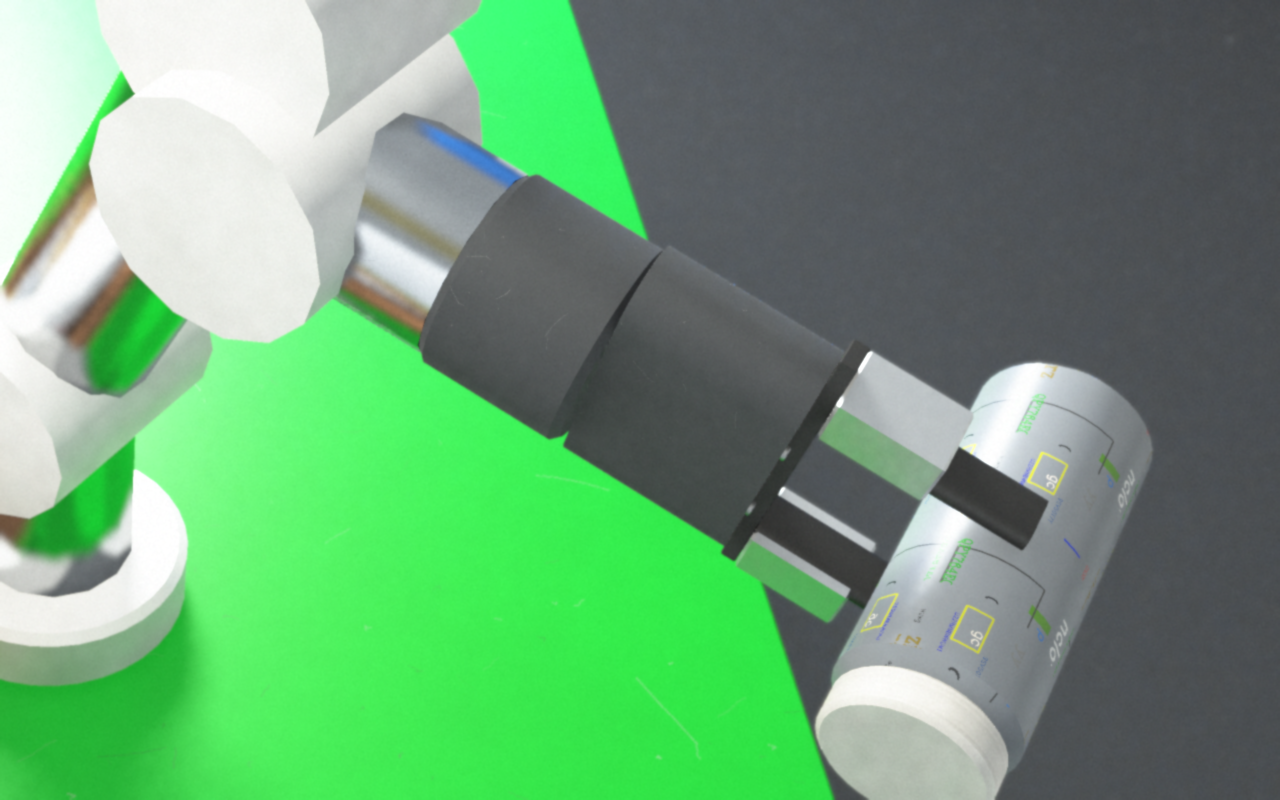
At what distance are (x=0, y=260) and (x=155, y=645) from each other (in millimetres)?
274

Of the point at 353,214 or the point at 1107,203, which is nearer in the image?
the point at 353,214

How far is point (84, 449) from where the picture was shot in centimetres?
77.9

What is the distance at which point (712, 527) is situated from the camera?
65.6 cm

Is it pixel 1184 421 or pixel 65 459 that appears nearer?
pixel 65 459

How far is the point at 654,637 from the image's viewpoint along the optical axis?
95.9 centimetres

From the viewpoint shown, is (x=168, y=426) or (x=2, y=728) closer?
(x=2, y=728)

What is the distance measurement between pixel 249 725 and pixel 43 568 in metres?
0.11

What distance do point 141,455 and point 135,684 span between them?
0.14m

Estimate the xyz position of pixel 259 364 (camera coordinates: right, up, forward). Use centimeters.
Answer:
(-19.7, 1.8, 103.9)

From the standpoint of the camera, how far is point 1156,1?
9.514ft

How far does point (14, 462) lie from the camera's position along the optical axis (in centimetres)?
78.1

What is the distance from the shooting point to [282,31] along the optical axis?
0.58 m

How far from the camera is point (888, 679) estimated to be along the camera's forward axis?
579mm

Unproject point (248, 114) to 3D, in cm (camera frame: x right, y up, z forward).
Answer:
(-11.6, 8.4, 59.4)

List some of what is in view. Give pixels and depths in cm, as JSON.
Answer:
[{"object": "jar", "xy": [984, 600], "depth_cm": 59.3}]

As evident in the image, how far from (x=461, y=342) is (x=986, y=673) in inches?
7.38

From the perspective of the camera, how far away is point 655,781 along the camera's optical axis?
2.949 feet
